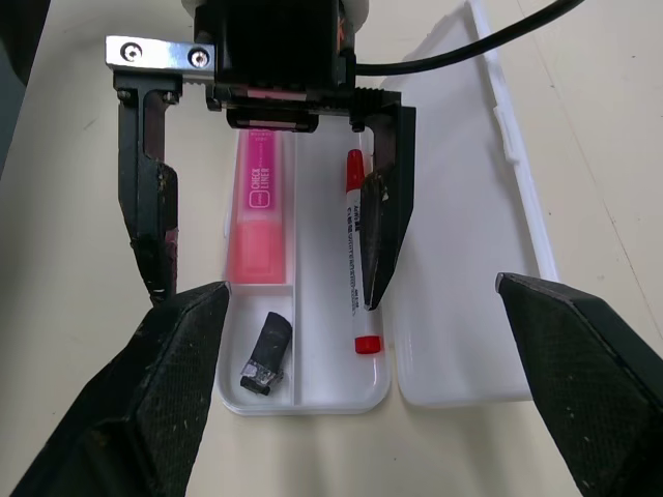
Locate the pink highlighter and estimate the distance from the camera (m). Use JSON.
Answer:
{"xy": [257, 218], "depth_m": 0.227}

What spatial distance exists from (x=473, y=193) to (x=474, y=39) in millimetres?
74

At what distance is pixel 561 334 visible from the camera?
0.248 feet

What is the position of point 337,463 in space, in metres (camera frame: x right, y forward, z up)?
(0.006, 0.195, -0.103)

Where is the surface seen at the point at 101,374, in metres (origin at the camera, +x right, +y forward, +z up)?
(-0.035, 0.063, -0.019)

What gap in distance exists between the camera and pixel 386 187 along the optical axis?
0.141m

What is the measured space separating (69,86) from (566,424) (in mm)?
327

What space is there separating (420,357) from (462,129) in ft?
0.365

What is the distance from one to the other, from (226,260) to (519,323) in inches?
6.36

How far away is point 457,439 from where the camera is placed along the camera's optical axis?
206mm

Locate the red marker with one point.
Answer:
(354, 259)

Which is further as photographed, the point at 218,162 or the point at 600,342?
the point at 218,162

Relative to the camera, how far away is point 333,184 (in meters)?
0.254

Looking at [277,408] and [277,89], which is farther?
[277,408]

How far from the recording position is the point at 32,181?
0.796 feet

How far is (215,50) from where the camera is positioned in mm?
120

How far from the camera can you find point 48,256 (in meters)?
0.225

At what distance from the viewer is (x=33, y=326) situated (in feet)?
0.686

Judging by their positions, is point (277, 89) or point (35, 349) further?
point (35, 349)
